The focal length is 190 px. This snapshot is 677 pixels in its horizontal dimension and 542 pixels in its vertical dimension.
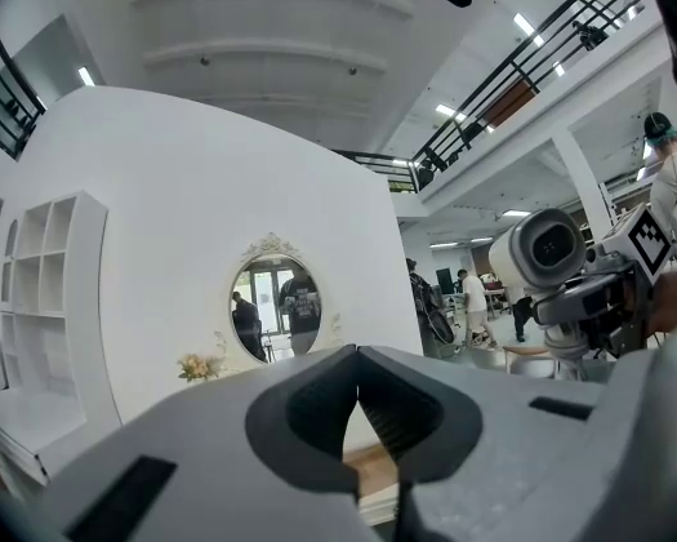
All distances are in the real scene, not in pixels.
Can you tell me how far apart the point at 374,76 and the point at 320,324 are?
5.347 m

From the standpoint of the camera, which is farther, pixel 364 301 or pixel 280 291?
pixel 364 301

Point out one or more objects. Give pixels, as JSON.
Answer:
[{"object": "oval mirror", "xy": [274, 307]}, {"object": "drawer", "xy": [377, 469]}, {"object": "dryer", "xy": [542, 250]}]

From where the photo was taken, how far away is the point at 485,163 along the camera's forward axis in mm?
2084

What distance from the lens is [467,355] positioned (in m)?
2.683

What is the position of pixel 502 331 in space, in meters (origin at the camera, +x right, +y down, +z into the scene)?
(3.678, 1.454, 3.525)

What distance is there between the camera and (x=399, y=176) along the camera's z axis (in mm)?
3561

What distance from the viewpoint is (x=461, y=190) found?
8.897 feet

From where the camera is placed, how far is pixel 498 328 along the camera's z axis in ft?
12.261

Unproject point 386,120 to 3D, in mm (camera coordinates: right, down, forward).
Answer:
(1229, -3986, 4196)

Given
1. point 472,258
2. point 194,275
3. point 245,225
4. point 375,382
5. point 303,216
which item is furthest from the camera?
point 472,258

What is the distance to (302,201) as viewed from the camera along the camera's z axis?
3.512 ft

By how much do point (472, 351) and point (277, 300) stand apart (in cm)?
348.7

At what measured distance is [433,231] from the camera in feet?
15.887

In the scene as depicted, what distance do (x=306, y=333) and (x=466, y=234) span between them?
613.2 cm

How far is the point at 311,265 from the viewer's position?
102.0 cm

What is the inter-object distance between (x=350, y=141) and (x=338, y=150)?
8.671ft

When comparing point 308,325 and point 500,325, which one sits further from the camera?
point 500,325
